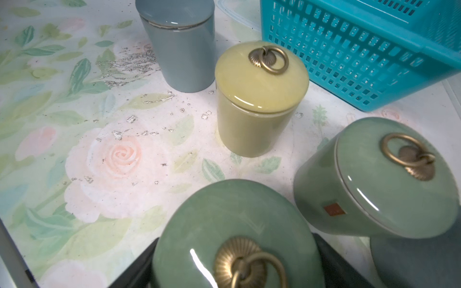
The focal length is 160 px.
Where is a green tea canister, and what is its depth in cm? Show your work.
Position in the image: (224, 219)
Edge pixels: (162, 233), (311, 233)
Size in the image = 311 - 162 = 149 px
Real size ≈ 6.9 cm
Depth = focal length * real size / size in the image = 160 * 6.9 / 149 = 7.4 cm
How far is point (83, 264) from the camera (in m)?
0.144
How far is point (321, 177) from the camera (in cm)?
12.7
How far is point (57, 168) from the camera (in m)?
0.176
